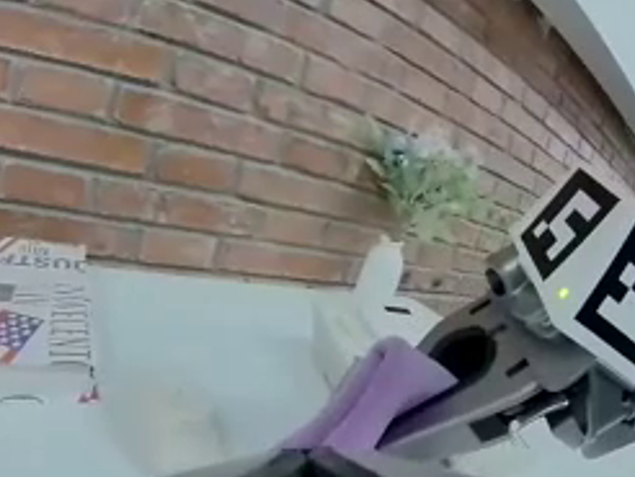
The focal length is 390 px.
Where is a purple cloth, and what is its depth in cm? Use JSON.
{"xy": [393, 380], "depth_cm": 20.7}
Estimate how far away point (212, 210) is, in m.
0.552
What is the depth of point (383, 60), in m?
0.597
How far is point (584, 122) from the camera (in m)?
0.971
